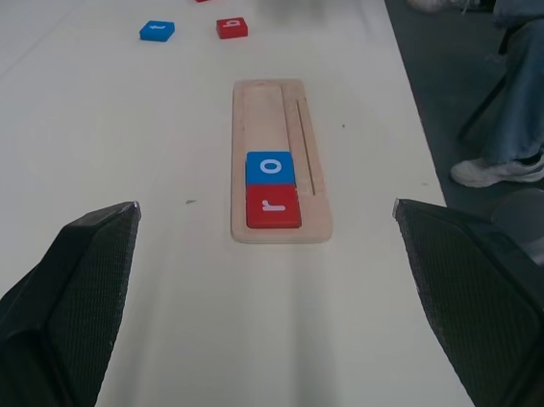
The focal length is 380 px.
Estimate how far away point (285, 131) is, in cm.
28.8
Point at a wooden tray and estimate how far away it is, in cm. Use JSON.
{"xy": [271, 119], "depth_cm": 29.9}
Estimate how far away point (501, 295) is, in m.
0.064
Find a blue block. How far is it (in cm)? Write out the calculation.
Location: (267, 167)
Opposite edges: (246, 168), (293, 167)
Size in pixels = sqrt((293 - 246)^2 + (168 - 167)^2) = 47 px
True size: about 3.1 cm
Distance from the camera = focal length * true size / size in pixels = 380 * 3.1 / 47 = 25.1 cm
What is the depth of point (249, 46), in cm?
38.4
